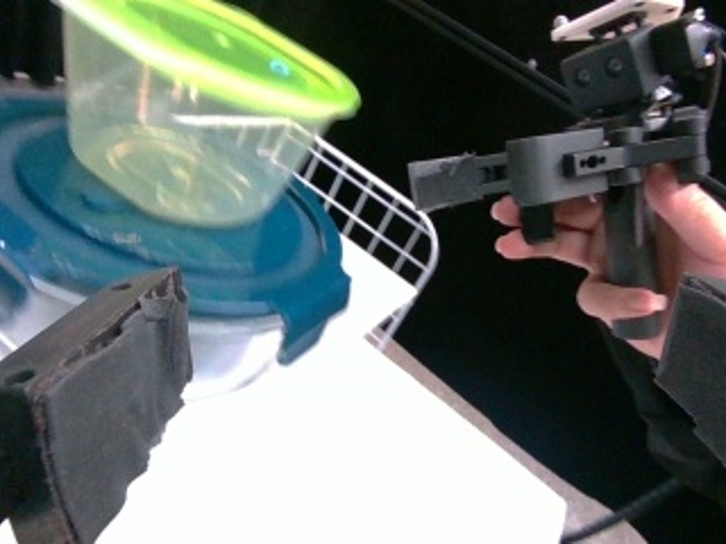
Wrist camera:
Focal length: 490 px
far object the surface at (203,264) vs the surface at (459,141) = surface at (459,141)
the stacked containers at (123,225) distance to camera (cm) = 17.1
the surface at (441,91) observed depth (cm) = 115.5
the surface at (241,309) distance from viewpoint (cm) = 17.0
